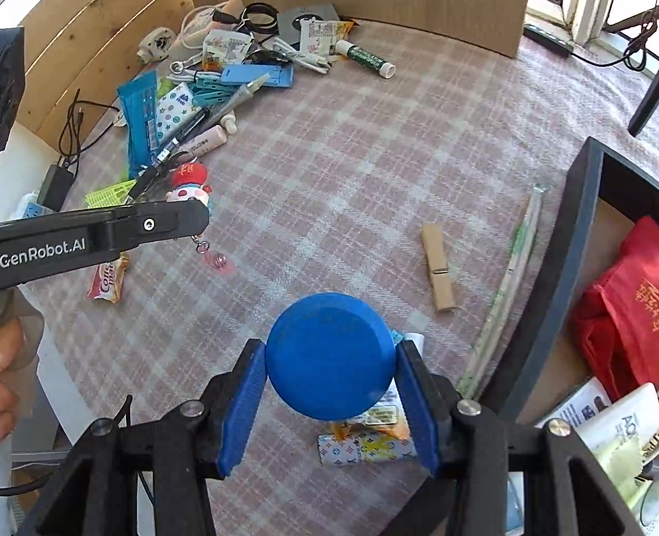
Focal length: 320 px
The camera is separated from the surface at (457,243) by 0.211 m.
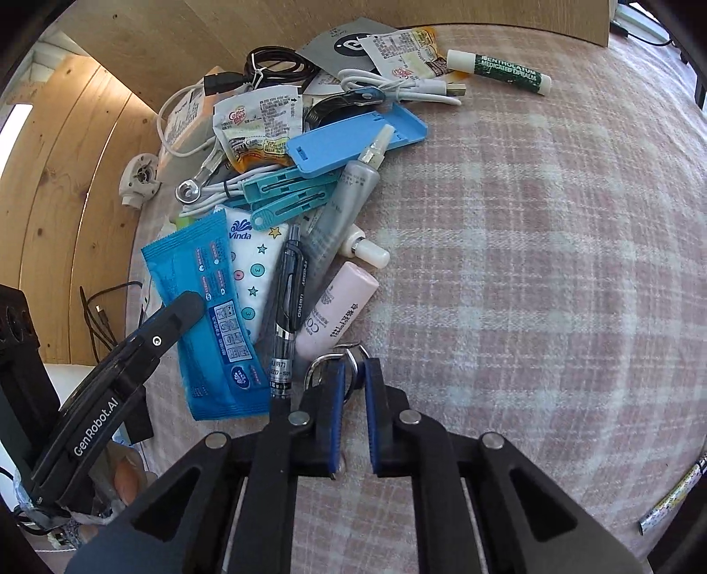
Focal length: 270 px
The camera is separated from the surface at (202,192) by 0.150 m.
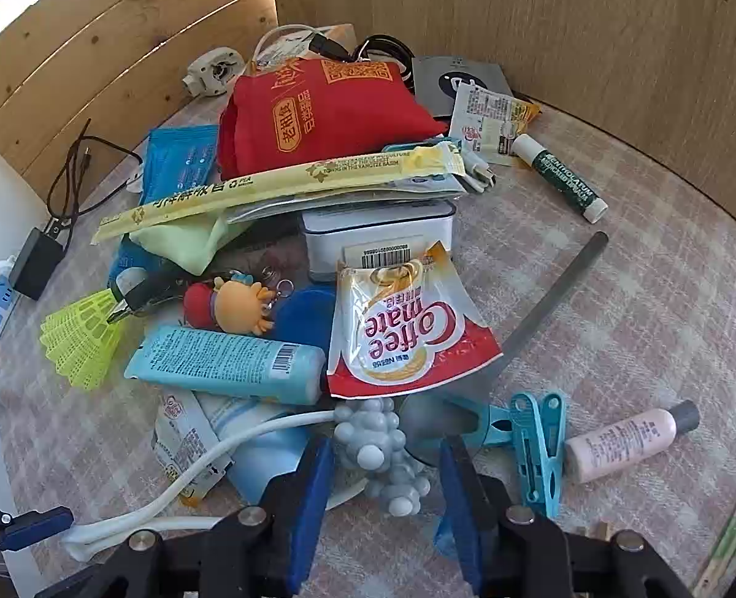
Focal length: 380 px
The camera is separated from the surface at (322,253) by 0.152 m.
